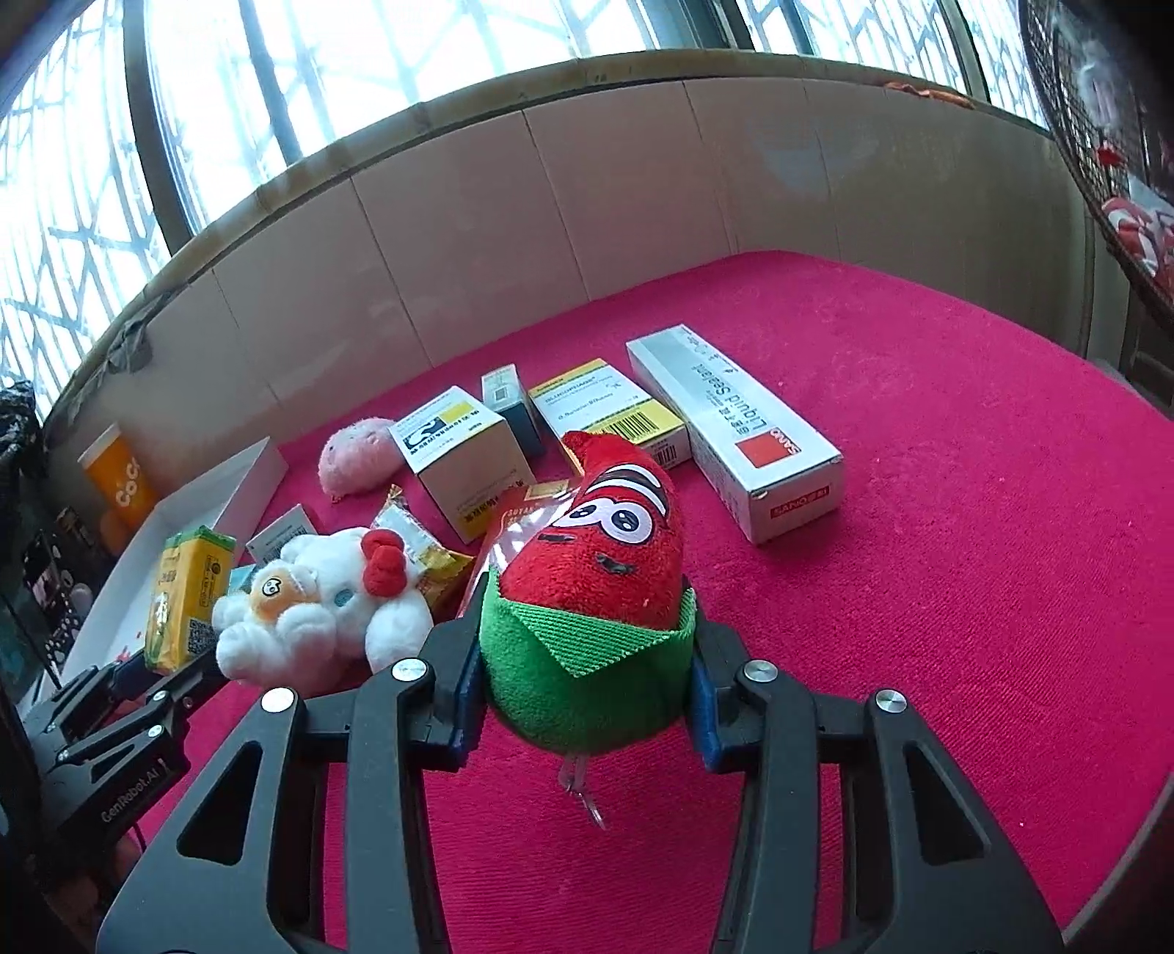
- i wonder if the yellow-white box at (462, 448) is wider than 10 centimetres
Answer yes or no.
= no
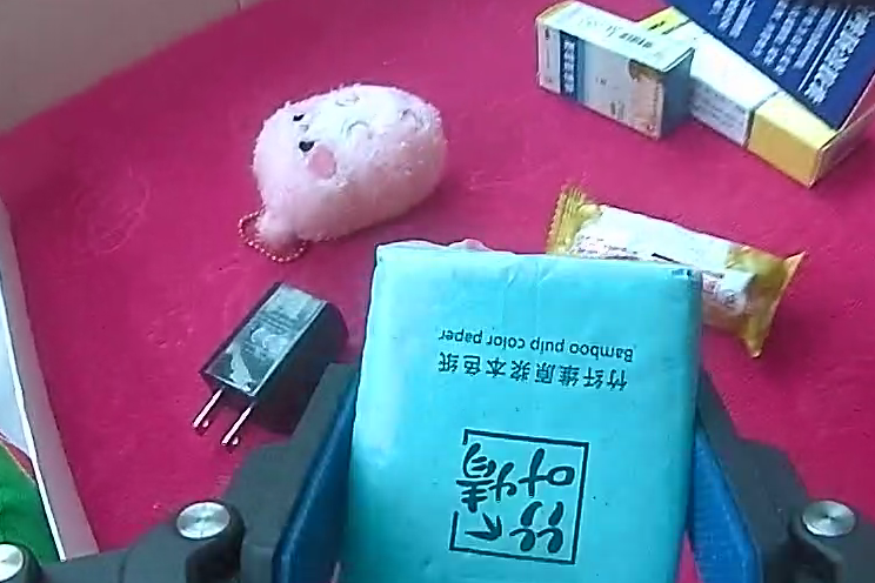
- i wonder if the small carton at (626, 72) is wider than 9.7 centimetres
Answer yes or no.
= no
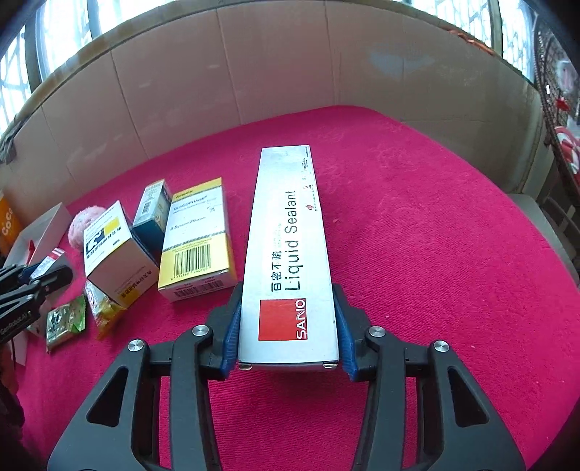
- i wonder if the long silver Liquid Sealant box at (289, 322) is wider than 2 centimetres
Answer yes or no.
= yes
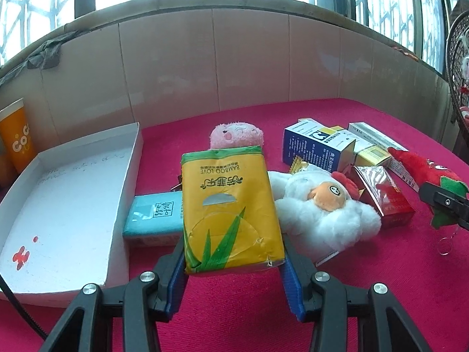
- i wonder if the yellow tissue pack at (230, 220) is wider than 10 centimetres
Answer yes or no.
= no
